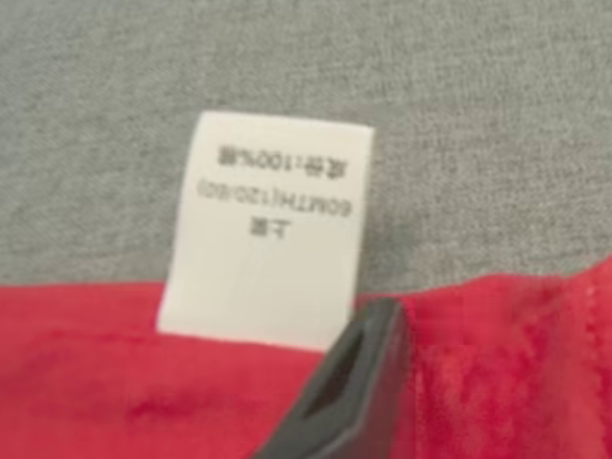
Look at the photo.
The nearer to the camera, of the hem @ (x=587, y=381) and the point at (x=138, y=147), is the hem @ (x=587, y=381).
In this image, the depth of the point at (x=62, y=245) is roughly 14 centimetres.
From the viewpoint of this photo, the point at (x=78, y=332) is 11 centimetres away.
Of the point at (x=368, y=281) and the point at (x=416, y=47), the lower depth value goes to the point at (x=368, y=281).
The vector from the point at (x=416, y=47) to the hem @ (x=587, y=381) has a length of 9 centimetres.
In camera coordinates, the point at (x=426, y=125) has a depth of 13 centimetres.
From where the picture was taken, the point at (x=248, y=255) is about 11 centimetres away.
